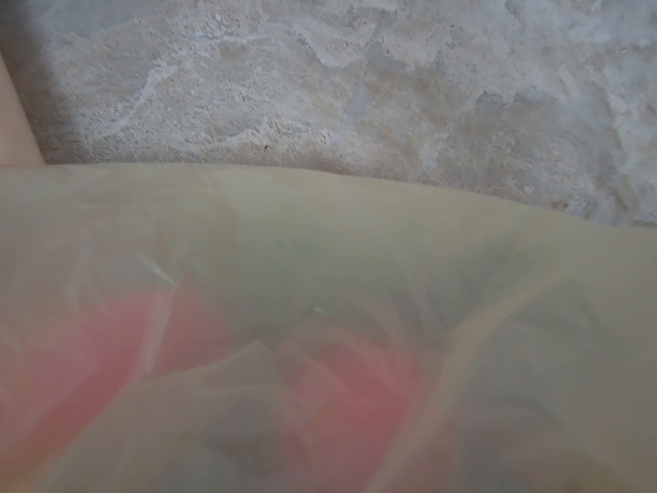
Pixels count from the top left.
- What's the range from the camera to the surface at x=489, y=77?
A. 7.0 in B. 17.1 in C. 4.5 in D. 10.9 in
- A
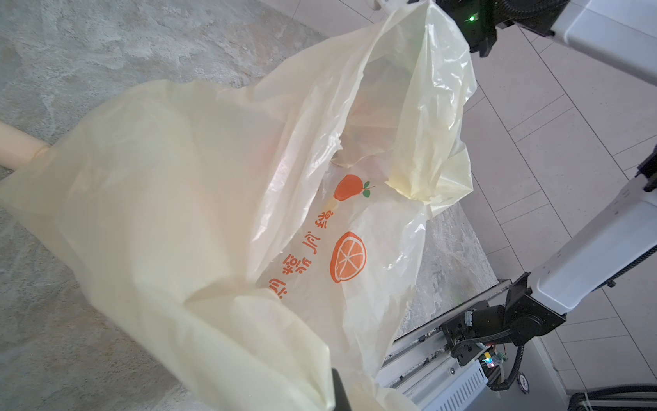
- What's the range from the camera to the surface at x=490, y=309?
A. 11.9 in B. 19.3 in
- B
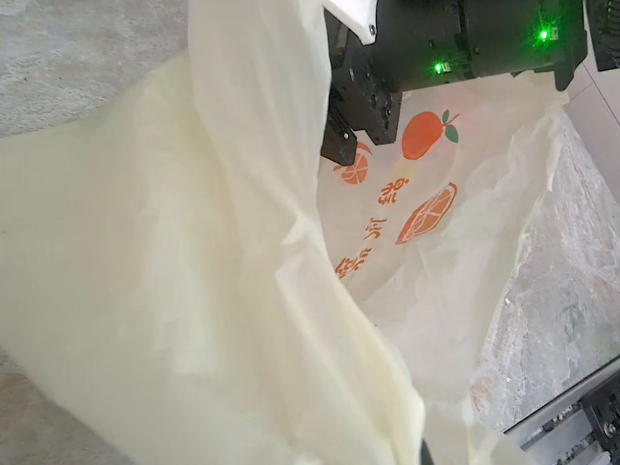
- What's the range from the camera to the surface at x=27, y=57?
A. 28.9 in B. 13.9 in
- B
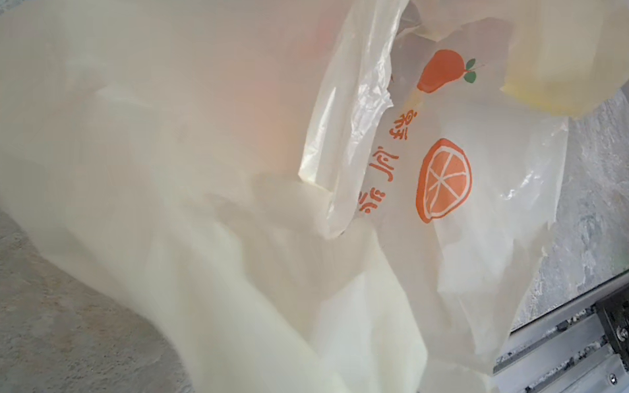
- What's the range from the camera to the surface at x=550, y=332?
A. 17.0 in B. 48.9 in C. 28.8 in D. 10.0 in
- A
